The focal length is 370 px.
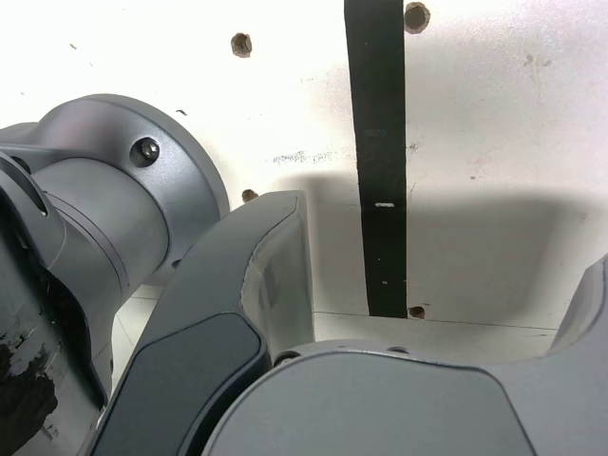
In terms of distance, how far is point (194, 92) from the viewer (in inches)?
6.17

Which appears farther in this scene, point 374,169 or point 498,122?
point 374,169

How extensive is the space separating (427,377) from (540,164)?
120 millimetres

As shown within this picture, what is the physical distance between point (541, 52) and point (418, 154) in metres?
0.051

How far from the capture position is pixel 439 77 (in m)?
0.132

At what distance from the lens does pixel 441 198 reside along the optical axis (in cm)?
15.6

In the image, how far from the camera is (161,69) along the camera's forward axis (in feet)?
0.507

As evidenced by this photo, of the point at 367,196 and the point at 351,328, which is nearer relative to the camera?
the point at 367,196

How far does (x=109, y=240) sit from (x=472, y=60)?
14.6 cm

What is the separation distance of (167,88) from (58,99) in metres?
0.060

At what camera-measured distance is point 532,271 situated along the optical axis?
164mm

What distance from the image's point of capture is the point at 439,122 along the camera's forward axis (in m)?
0.140

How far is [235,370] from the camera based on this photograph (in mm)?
64

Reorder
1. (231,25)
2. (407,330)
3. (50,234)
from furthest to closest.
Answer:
(407,330), (231,25), (50,234)

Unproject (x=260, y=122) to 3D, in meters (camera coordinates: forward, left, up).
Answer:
(0.157, 0.017, 0.045)

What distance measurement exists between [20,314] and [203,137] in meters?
0.097

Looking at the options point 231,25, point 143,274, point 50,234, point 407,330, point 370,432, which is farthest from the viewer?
point 407,330

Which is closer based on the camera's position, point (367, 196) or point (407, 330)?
point (367, 196)

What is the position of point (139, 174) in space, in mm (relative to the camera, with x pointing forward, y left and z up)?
(158, 69, 23)

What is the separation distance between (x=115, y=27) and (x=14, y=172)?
0.075 metres

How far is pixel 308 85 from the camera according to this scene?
0.144 meters

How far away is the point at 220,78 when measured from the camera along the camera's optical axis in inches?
5.94

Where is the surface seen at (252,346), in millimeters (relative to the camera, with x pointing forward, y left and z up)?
(68, 9, -22)
